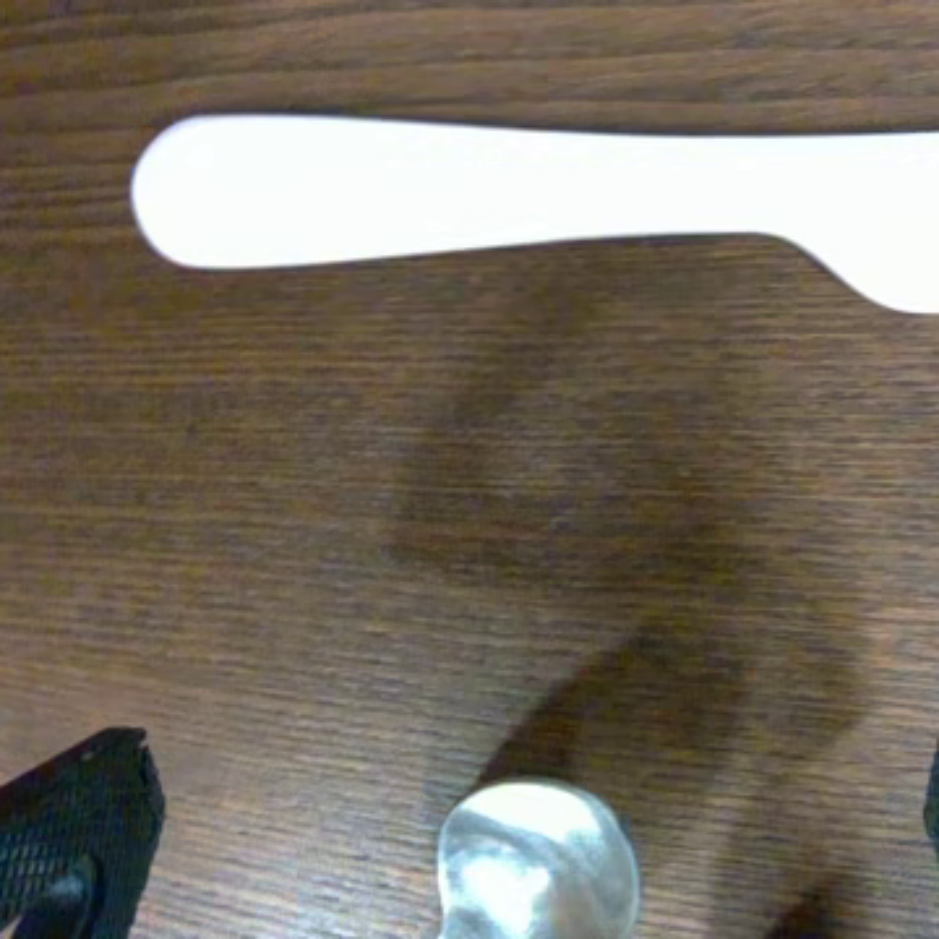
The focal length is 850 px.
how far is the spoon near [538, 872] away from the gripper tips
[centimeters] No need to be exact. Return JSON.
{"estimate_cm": 2}
